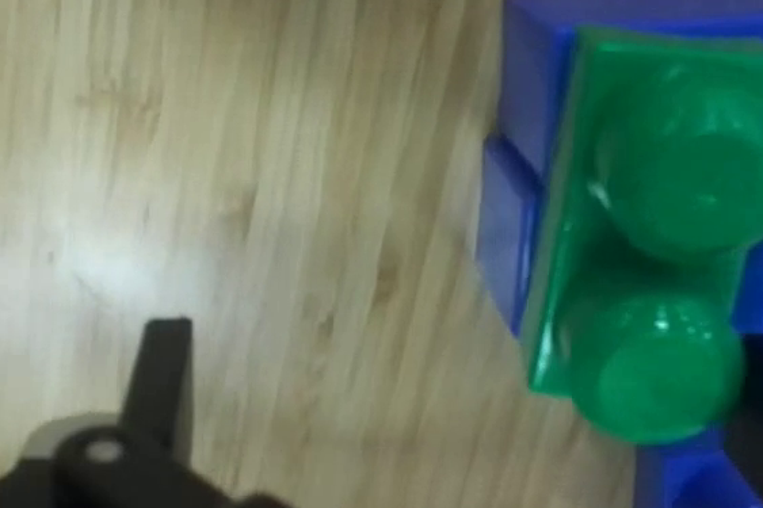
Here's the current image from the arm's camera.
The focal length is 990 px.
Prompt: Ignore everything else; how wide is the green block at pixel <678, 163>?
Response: 3.1 centimetres

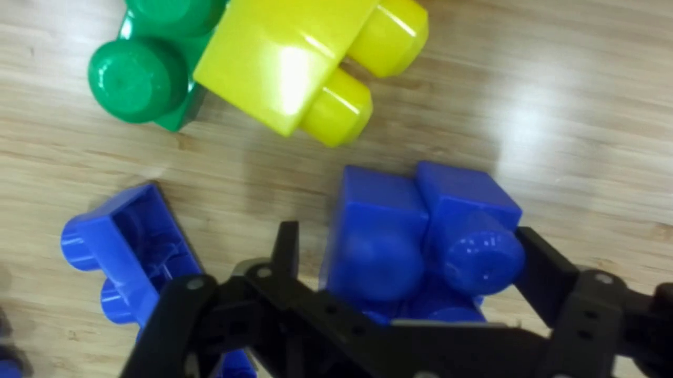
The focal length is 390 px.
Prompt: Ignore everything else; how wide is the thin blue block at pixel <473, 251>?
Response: 3.3 centimetres

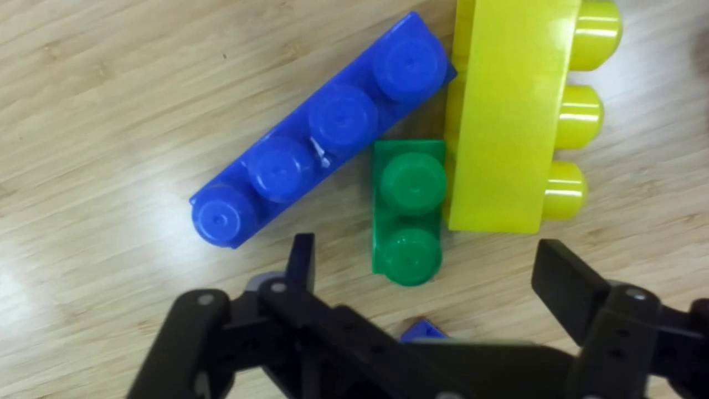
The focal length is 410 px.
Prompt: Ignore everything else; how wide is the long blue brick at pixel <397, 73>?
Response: 3.0 centimetres

